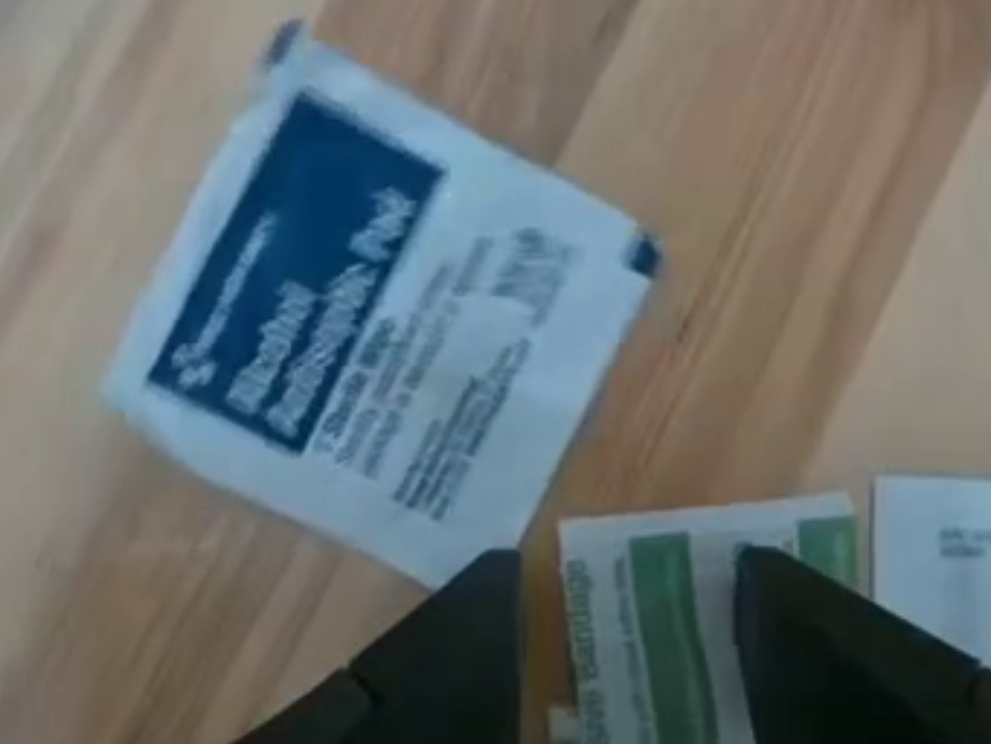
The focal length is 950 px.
- What does the arm have to do, in the gripper's frame, to bring its fingertips to the green-striped strip seen at <675, 664> in cm? Answer in JSON. Positive means left and up and forward.
- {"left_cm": -0.4, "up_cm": -0.6, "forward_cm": -0.4}
